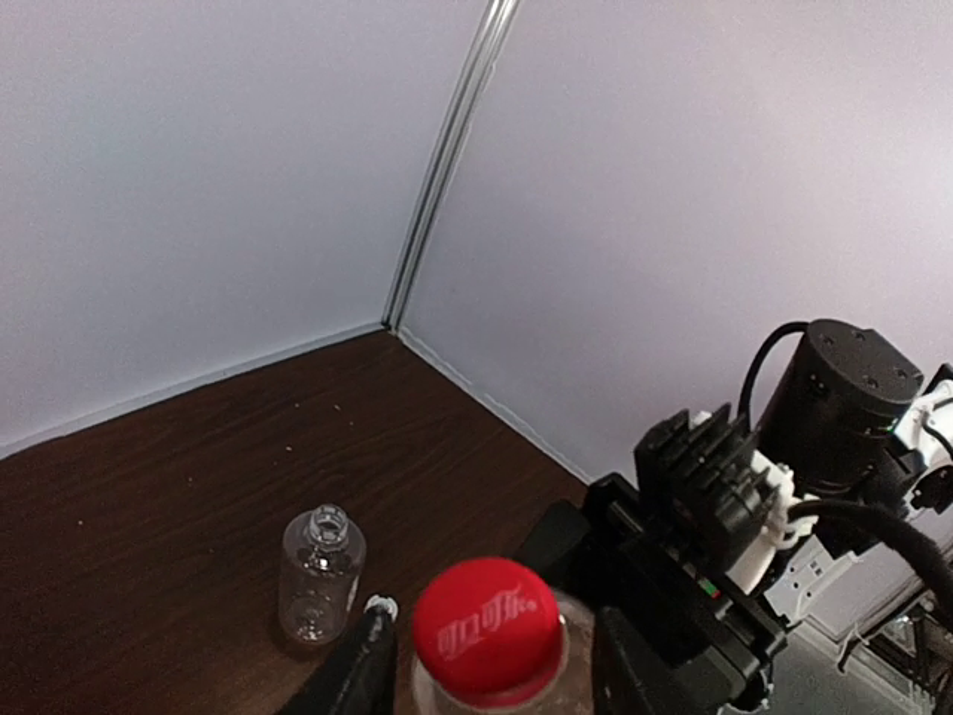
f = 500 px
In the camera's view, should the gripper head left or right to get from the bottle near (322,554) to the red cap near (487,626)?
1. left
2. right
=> 2
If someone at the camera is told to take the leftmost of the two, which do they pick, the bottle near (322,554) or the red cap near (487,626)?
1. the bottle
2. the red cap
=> 1
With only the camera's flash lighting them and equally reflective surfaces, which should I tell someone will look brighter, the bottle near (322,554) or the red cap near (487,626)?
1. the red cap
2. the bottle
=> 1
